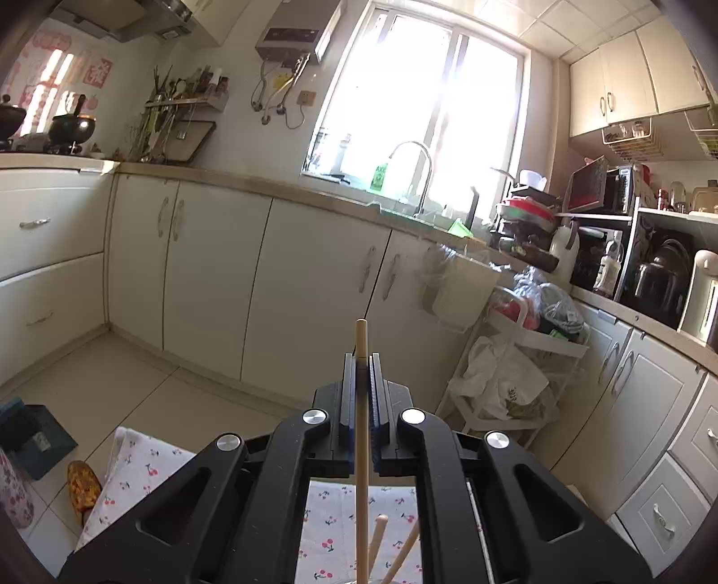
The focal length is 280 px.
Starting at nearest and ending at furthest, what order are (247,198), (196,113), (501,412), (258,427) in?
(501,412) → (247,198) → (258,427) → (196,113)

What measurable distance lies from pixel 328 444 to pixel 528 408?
0.840 meters

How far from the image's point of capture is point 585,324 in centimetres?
66.7

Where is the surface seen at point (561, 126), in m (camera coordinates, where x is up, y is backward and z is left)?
(0.980, -1.067, -1.208)

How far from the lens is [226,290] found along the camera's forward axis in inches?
33.55

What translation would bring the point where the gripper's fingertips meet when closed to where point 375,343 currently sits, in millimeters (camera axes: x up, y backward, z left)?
(-130, -753, -60)

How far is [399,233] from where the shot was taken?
79.8 centimetres

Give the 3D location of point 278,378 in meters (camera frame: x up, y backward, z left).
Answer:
(-0.312, -0.936, 0.283)

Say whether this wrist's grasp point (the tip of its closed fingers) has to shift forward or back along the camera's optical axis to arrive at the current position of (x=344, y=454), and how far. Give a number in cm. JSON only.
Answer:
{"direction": "back", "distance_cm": 6.3}

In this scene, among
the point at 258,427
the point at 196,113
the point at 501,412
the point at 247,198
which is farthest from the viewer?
the point at 196,113

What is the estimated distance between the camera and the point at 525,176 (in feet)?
3.557

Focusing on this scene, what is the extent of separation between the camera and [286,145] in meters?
1.221

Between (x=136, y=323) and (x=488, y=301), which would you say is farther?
(x=136, y=323)

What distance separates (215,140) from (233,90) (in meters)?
0.313

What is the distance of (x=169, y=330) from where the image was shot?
896 mm

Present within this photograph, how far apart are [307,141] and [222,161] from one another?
1.523 ft

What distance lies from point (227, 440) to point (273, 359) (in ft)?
2.970

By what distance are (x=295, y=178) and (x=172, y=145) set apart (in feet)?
2.365

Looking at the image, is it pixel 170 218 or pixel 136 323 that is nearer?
pixel 170 218

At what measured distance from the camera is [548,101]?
1086 mm

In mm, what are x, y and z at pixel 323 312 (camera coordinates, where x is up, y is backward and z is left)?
(-63, -865, 104)

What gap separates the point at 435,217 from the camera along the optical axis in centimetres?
126.7

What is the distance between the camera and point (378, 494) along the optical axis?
0.962 feet

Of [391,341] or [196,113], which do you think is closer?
[391,341]

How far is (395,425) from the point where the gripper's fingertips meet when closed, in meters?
0.055

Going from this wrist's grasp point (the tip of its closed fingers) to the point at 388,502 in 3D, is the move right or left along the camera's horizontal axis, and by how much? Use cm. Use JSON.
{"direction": "right", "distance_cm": 4.2}

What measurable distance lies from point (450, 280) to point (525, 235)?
23.63 inches
